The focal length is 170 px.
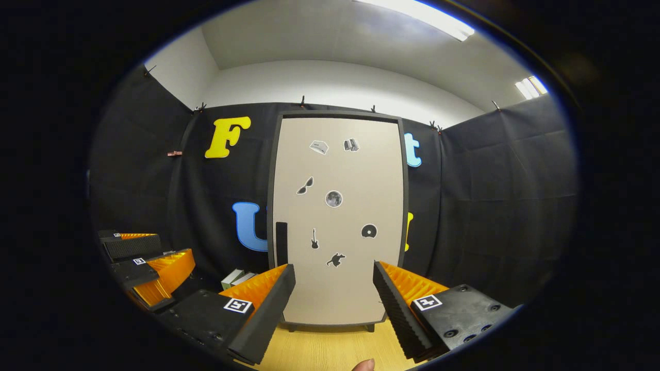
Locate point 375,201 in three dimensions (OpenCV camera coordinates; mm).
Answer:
(118, 38, 431)

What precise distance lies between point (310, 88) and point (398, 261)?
148.3 centimetres

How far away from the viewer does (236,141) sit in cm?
83.8

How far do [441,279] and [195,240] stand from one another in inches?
64.71

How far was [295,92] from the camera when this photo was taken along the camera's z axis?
111.5 centimetres

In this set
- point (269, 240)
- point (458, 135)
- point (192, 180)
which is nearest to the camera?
point (269, 240)

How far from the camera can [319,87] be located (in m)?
1.212

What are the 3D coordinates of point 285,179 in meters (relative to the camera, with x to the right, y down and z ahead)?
(-0.120, -0.031, 0.426)

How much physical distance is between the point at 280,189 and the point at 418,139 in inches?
41.61

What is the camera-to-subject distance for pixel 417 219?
96.4 centimetres

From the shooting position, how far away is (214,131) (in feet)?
2.604

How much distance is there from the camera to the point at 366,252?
1.365ft

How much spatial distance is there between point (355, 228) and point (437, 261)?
0.975 metres

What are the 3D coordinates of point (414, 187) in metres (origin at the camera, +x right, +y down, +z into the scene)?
(0.549, -0.015, 0.987)

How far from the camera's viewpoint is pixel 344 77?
1327mm

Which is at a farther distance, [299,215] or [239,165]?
[239,165]

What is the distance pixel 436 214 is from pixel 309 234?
98.9 cm

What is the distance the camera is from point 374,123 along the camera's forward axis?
1.493 ft

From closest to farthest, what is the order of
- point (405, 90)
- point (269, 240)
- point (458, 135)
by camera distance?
point (269, 240) < point (458, 135) < point (405, 90)

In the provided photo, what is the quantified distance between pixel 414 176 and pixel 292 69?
4.820 feet

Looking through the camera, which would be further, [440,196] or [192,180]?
[440,196]

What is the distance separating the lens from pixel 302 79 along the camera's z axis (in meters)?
1.145

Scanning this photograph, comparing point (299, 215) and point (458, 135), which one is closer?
point (299, 215)
